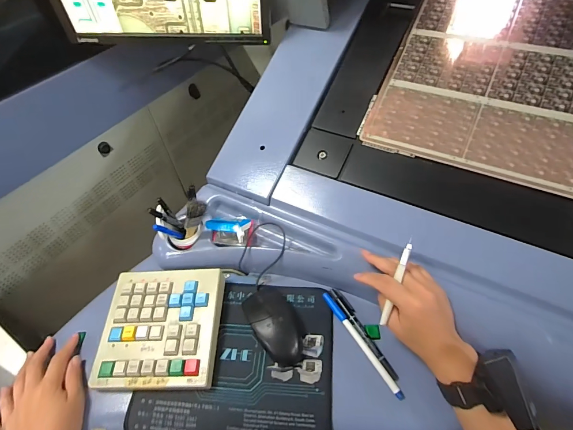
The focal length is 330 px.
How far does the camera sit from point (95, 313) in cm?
50.9

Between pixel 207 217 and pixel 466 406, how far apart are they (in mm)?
423

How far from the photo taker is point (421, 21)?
554mm

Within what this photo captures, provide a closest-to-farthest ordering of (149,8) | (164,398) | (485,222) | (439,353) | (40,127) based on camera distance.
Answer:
(439,353)
(164,398)
(485,222)
(149,8)
(40,127)

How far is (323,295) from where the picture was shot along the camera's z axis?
1.573 ft

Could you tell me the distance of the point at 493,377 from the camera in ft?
1.097

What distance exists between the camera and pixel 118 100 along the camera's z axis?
2.557 feet

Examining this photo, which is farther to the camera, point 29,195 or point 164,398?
point 29,195

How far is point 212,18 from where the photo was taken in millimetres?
584

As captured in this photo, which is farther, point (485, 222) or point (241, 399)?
point (485, 222)

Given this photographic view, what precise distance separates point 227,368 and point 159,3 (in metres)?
0.603

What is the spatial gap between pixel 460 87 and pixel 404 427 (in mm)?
479

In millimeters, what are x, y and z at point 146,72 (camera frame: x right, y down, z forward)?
(-336, -342, 781)

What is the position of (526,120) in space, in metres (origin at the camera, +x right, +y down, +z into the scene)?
(0.337, -0.133, 0.459)

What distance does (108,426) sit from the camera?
1.364 ft

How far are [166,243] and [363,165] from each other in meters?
0.337

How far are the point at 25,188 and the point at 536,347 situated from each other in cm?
94.6

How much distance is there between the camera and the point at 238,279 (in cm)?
52.3

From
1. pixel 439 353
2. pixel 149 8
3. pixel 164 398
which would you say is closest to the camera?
pixel 439 353

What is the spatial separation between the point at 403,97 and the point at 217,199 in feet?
1.121

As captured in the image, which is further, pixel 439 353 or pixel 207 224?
pixel 207 224

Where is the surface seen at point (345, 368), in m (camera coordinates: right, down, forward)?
(0.076, 0.200, 0.425)

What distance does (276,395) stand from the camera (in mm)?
404
